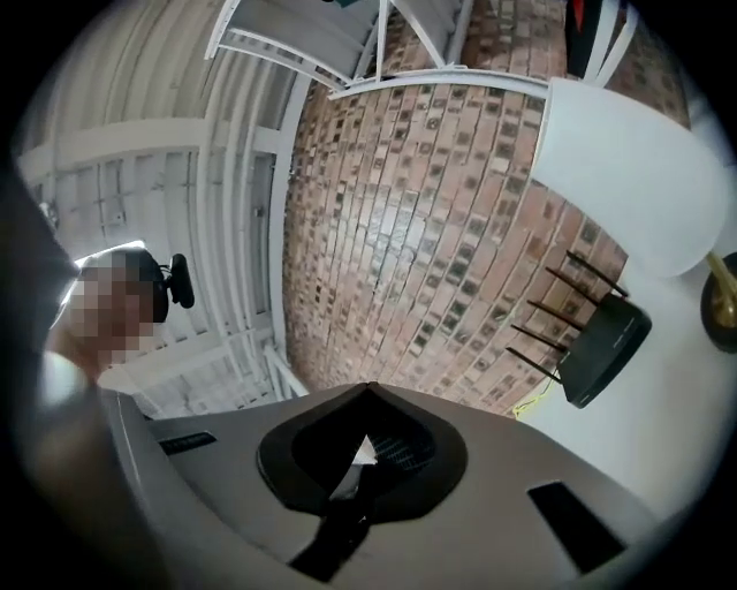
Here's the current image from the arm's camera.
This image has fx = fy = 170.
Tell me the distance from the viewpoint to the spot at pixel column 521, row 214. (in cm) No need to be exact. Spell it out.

forty-three centimetres

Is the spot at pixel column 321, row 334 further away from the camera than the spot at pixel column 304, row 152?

yes

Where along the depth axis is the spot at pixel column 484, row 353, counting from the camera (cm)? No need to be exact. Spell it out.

sixty-two centimetres

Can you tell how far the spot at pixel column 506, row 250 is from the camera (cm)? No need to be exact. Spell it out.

forty-nine centimetres

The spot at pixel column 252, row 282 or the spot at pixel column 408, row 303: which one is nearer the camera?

the spot at pixel column 408, row 303

